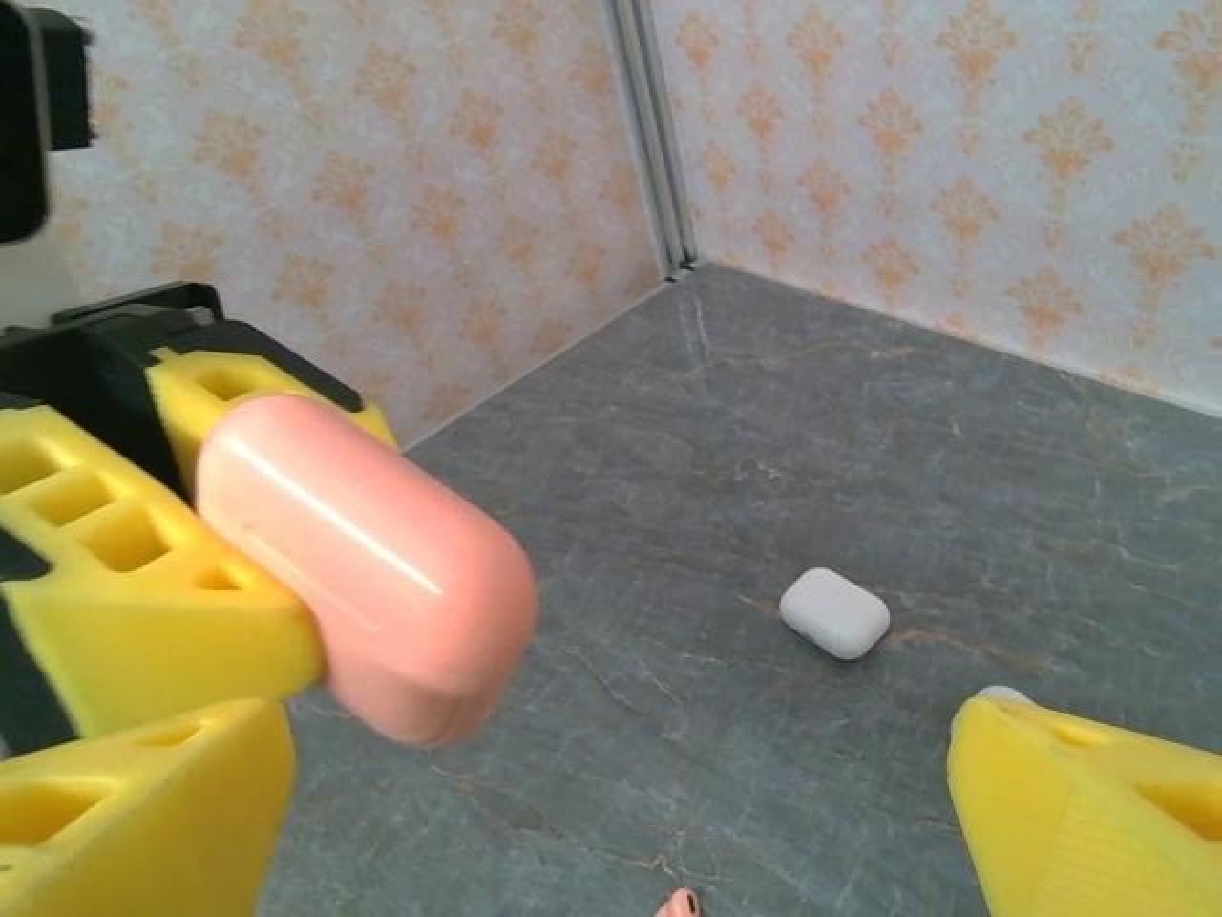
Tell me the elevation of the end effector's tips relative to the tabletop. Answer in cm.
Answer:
Approximately 30.3 cm.
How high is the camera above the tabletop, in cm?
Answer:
Approximately 38.7 cm.
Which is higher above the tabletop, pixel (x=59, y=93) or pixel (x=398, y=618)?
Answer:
Pixel (x=59, y=93).
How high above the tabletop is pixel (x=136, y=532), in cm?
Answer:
Approximately 32.6 cm.
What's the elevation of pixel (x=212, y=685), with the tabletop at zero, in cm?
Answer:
Approximately 30.8 cm.
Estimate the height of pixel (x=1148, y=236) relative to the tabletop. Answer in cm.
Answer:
Approximately 10.1 cm.
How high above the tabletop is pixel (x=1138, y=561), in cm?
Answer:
Approximately 0.0 cm.
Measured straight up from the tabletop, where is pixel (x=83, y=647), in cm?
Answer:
Approximately 32.1 cm.
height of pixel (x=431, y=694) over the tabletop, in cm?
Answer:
Approximately 30.2 cm.
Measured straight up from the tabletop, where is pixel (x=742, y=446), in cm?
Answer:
Approximately 0.0 cm.
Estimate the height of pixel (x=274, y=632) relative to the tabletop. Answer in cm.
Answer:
Approximately 31.2 cm.
